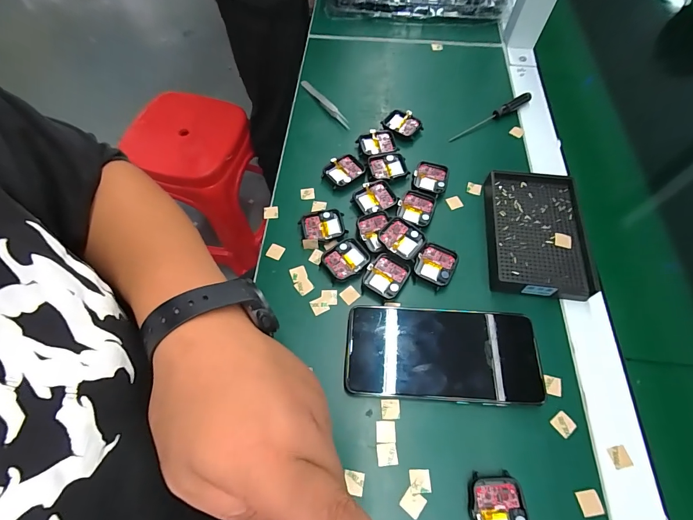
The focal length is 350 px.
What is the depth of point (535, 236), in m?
0.35
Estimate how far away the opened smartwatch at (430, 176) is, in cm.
39.9
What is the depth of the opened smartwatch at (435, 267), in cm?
34.6
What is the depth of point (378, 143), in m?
0.42
